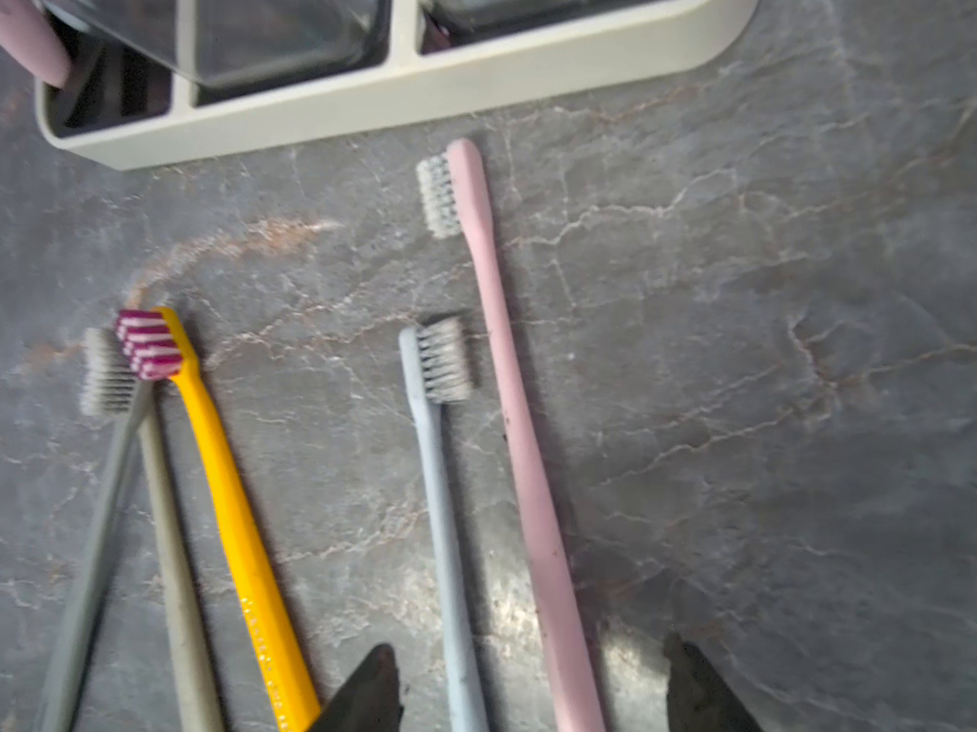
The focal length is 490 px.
<question>Distance between end-effector fingertips and the pale blue toothbrush seen at (443, 518)? In cm, please. Round it. Answer in JSON.</question>
<answer>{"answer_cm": 5}</answer>
<question>My fingers vs the olive toothbrush seen at (172, 549): how far apart, left to right? In cm, please. Round it. Answer in JSON. Count right as positive.</question>
<answer>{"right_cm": -13}</answer>
<question>which closer to fingertip, the pink toothbrush seen at (534, 458) or the yellow toothbrush seen at (240, 518)
Answer in JSON.</question>
<answer>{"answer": "pink toothbrush"}</answer>
<question>The grey toothbrush seen at (94, 533) sits on which side of the fingers, left or right? Answer in JSON.</question>
<answer>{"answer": "left"}</answer>
